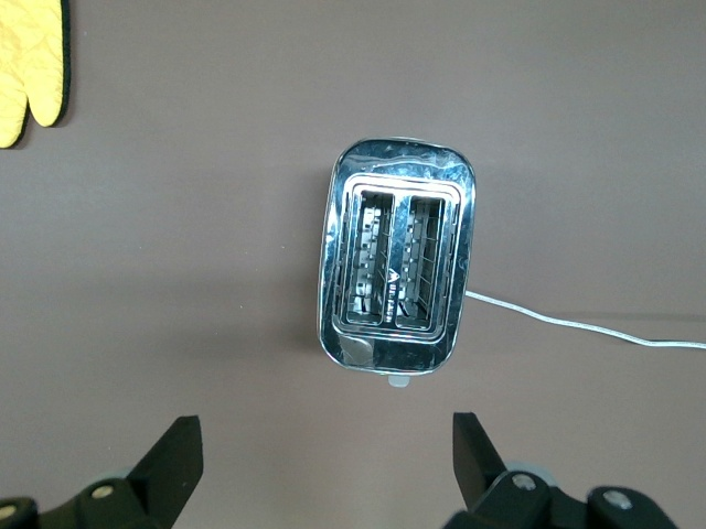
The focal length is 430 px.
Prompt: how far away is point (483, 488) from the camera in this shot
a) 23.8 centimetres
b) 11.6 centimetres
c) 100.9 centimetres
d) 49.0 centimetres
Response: b

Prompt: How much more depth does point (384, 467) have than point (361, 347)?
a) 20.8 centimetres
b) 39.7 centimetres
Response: a

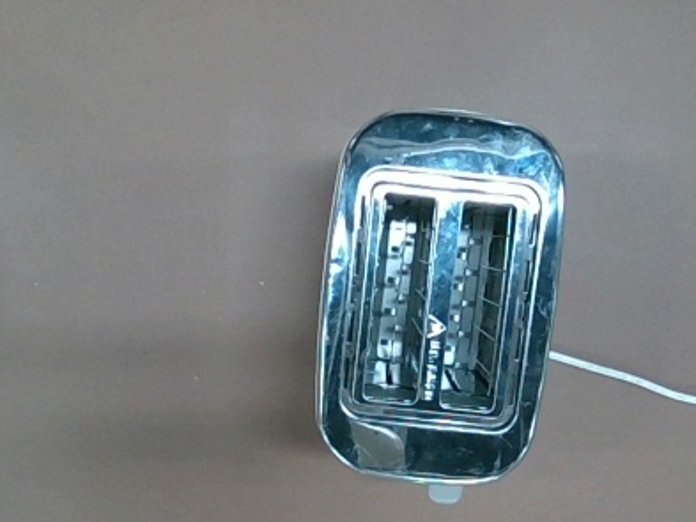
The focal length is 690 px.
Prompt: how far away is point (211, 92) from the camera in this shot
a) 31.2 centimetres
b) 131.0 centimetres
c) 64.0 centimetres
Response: c

